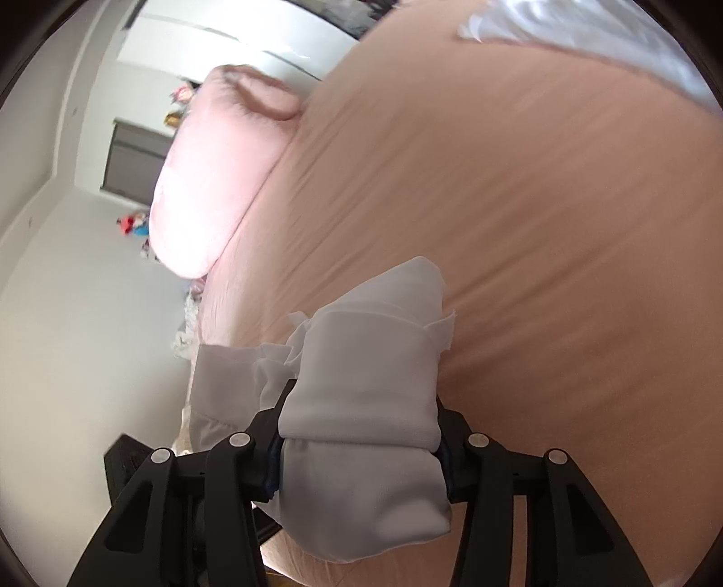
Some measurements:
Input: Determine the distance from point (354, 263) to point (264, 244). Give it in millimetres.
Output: 303 mm
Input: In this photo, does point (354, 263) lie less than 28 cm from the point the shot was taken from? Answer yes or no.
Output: Yes
